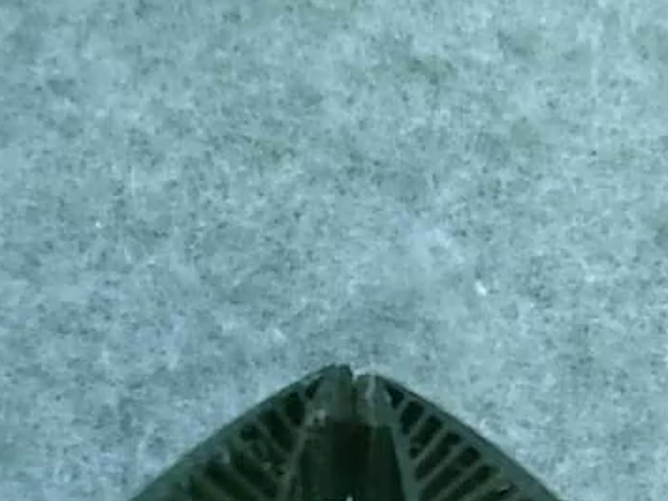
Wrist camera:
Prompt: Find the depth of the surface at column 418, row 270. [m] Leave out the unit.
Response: 0.147

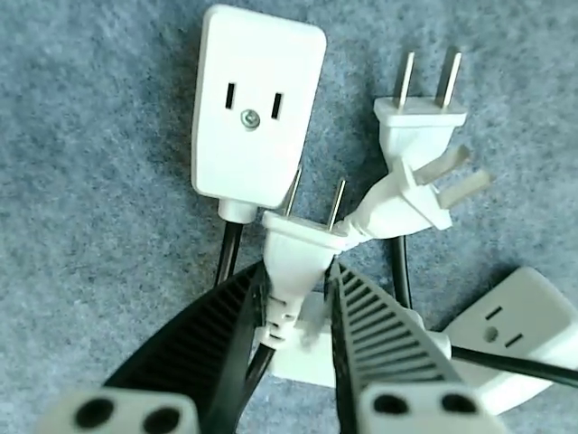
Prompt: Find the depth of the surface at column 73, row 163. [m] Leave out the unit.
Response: 0.130

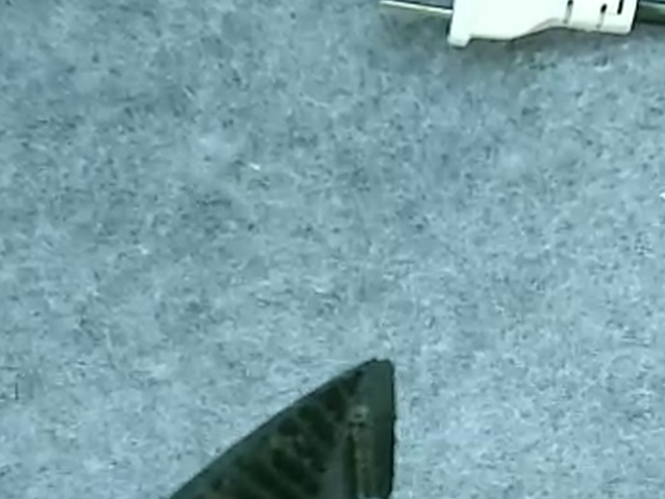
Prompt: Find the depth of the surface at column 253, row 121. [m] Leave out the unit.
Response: 0.198

